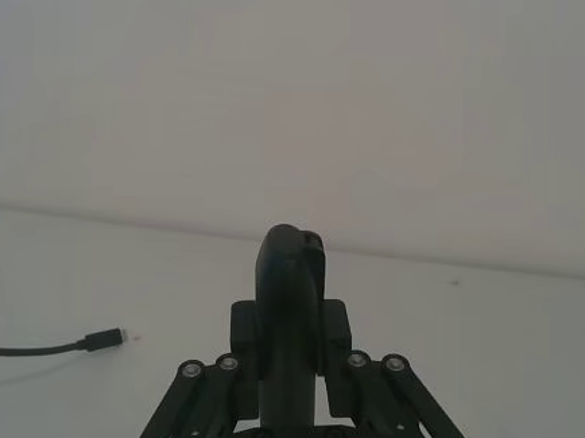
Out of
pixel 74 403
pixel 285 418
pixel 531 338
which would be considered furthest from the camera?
pixel 531 338

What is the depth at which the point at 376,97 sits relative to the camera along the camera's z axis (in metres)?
0.555

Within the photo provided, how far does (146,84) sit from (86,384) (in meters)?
0.321

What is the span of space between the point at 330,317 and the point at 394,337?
35.6 cm

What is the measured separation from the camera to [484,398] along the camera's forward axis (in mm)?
452

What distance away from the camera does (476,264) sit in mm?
640

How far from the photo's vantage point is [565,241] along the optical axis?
61.5 centimetres

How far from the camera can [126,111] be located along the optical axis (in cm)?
59.6

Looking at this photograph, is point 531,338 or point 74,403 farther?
point 531,338

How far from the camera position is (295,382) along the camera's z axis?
0.161 metres

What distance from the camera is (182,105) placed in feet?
1.915

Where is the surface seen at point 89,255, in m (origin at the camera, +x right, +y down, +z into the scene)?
(-0.226, 0.041, 0.580)

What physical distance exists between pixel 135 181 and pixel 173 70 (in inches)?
5.97

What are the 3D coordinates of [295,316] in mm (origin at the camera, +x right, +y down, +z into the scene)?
(1, 29, 159)

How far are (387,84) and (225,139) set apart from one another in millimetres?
187

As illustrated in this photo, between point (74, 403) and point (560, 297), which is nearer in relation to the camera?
point (74, 403)

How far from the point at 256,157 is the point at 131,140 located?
0.150m

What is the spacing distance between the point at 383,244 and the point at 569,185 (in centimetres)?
21.0

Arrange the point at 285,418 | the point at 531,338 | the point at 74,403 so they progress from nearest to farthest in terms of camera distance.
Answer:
the point at 285,418 → the point at 74,403 → the point at 531,338

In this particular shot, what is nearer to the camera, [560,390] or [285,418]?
[285,418]

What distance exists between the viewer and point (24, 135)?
2.056 feet

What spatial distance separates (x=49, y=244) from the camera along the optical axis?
0.595 metres

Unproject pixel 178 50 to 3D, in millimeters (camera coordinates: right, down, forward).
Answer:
(-121, -179, 553)
